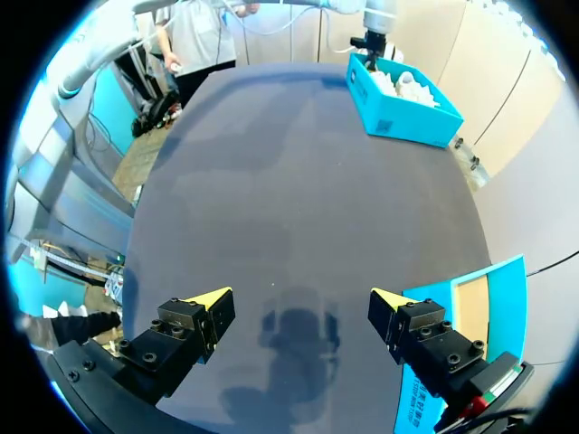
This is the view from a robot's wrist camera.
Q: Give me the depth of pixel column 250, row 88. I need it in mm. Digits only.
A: 577
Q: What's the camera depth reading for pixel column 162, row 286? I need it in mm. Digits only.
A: 308
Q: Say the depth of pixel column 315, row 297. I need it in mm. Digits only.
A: 314
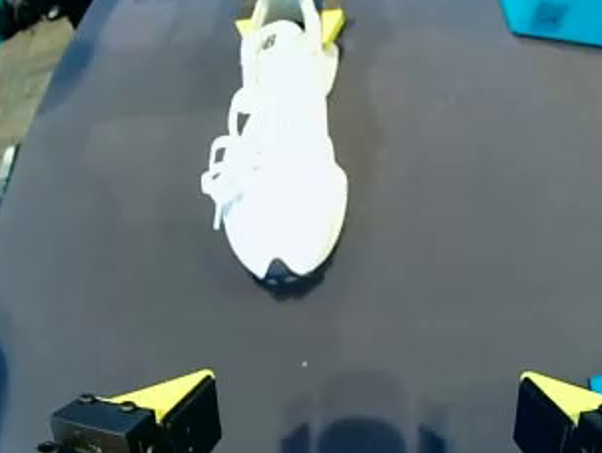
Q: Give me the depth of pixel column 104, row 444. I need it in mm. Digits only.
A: 68
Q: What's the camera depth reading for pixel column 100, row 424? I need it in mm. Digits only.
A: 70
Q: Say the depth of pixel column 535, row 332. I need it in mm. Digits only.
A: 305
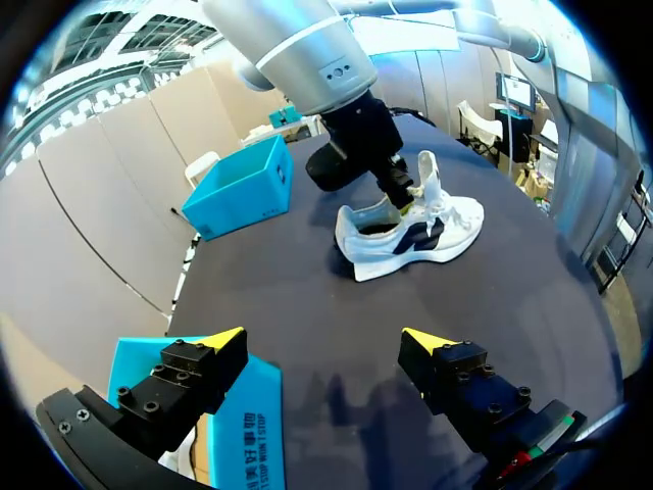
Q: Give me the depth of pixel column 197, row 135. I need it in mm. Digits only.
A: 1976
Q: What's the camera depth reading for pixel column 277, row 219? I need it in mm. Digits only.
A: 571
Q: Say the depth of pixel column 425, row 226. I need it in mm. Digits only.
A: 306
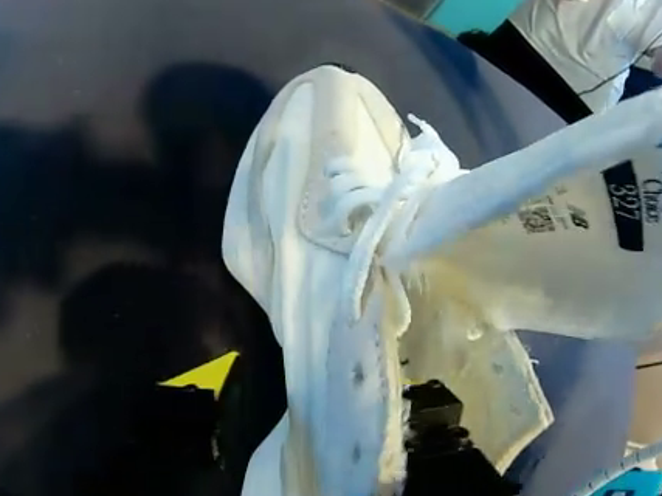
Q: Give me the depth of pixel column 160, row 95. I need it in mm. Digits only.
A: 167
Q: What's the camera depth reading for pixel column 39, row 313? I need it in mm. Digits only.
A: 112
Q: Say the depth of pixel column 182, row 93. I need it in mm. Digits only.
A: 174
